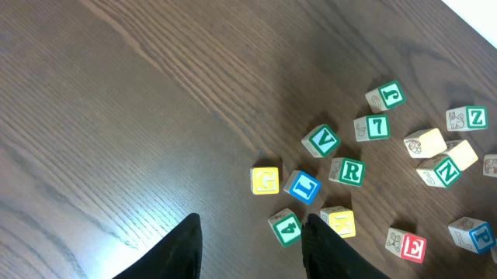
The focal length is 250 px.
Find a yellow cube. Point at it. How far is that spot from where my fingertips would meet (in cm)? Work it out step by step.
Where the fingertips would meet: at (247, 228), depth ≈ 9.5 cm
Yellow cube: at (265, 178), depth ≈ 29.1 cm
Ahead = object depth − fingertip depth = 29.1 − 9.5 = 19.6 cm
Right of the fingertips ≈ 1.8 cm
Down from the fingertips ≈ 1.1 cm
Total distance = √(ahead² + right² + down²) = √(19.6² + 1.8² + 1.1²) = 19.7 cm
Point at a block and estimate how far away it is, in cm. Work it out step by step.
Pixel: (425, 142)
Edges: (418, 131), (431, 156)
Size in pixels = √((431 − 418)² + (156 − 131)²) = 28 px
Physical size ≈ 3.5 cm
Depth = focal length × physical size ÷ size in pixels = 250 × 3.5 ÷ 28 = 31.2 cm
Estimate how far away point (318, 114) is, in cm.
33.5
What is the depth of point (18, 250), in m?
0.288
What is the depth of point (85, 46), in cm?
31.4
